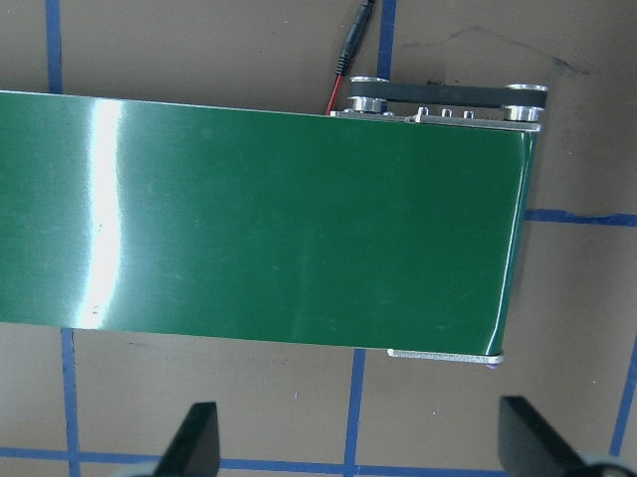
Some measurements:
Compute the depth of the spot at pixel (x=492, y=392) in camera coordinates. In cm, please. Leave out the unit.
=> 39.8
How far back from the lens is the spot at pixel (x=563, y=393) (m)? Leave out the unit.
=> 0.399
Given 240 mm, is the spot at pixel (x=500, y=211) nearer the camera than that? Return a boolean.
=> False
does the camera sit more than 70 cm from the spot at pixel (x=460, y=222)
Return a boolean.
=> False
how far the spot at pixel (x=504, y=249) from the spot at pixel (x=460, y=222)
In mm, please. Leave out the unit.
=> 35
